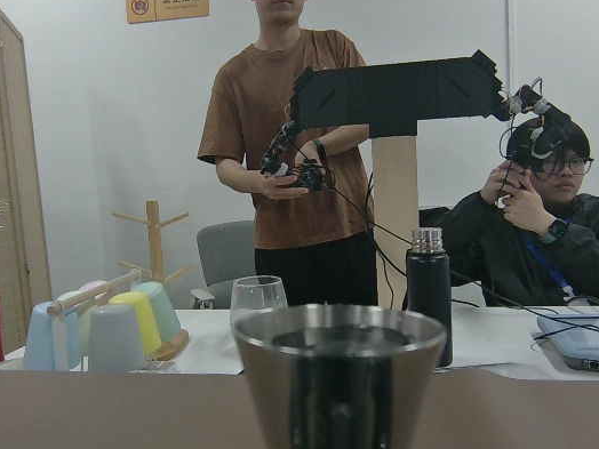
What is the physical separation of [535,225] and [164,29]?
6.743ft

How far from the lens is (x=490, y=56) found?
2.464 meters

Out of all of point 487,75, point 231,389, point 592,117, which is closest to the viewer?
point 231,389

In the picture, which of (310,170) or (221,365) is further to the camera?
(310,170)

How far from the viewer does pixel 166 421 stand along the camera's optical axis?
1.633 ft

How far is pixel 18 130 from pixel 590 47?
241.4cm

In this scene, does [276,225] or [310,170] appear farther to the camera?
[276,225]

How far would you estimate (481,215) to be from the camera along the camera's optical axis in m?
1.275

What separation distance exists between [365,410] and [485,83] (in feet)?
3.502

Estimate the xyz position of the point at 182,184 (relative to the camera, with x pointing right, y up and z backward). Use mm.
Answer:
(-587, 200, -2658)

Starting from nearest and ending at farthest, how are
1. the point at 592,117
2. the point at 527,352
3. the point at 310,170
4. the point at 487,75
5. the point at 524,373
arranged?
1. the point at 524,373
2. the point at 527,352
3. the point at 487,75
4. the point at 310,170
5. the point at 592,117

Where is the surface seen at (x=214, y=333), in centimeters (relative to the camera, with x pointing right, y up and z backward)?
(-18.5, -23.6, -114.9)

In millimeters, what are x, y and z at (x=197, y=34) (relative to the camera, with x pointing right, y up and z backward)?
(-492, 912, -2566)

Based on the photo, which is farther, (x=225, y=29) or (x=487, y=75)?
(x=225, y=29)

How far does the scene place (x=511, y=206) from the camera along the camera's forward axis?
3.937ft

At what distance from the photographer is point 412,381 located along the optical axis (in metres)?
0.186

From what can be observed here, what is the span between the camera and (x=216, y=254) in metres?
2.340

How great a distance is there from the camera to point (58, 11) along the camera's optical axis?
262.8 centimetres

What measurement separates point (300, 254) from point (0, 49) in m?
1.281

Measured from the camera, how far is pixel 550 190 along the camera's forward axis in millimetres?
1400

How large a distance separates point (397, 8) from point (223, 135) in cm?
139.2

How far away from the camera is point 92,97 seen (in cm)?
265.7

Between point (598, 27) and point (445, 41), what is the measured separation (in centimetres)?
65.5
